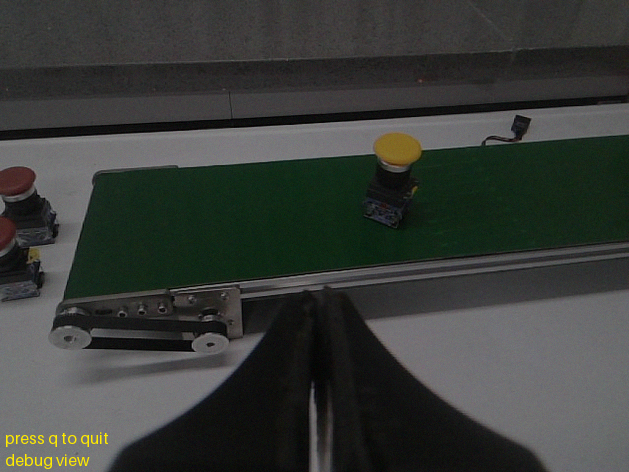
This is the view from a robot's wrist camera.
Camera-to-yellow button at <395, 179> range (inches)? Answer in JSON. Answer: {"result_in": 15.2}
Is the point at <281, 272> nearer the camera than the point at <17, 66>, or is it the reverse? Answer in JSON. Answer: {"result": "point at <281, 272>"}
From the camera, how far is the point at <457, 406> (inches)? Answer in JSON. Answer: {"result_in": 14.7}
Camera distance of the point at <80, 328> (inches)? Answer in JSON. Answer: {"result_in": 13.2}
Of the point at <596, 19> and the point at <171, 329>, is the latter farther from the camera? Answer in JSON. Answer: {"result": false}
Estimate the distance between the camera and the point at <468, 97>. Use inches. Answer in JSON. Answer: {"result_in": 26.8}
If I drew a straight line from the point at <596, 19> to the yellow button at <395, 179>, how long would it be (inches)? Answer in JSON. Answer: {"result_in": 21.5}
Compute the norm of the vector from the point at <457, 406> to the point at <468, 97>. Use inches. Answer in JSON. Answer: {"result_in": 17.7}
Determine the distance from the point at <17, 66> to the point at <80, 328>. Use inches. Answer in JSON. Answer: {"result_in": 14.5}
